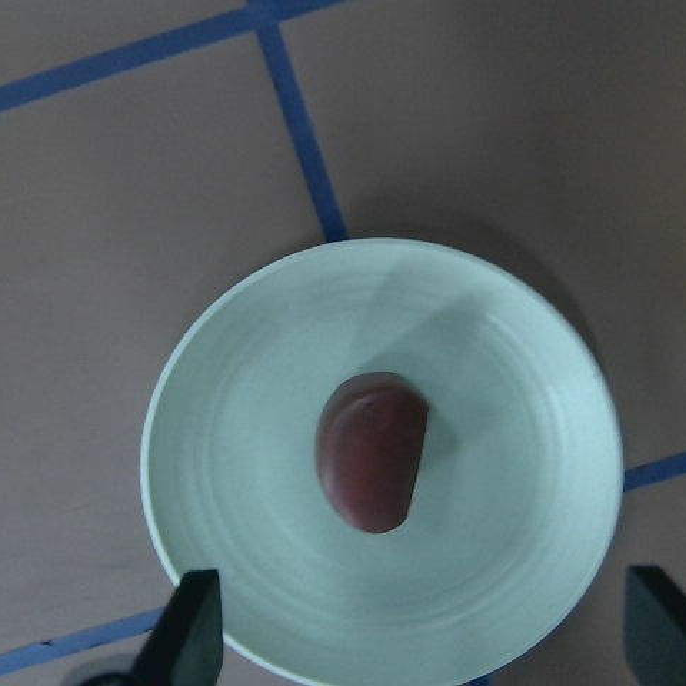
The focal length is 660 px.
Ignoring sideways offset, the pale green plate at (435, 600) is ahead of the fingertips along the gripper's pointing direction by 139 mm.
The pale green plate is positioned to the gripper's right.
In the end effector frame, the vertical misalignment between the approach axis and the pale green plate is 76 mm down.
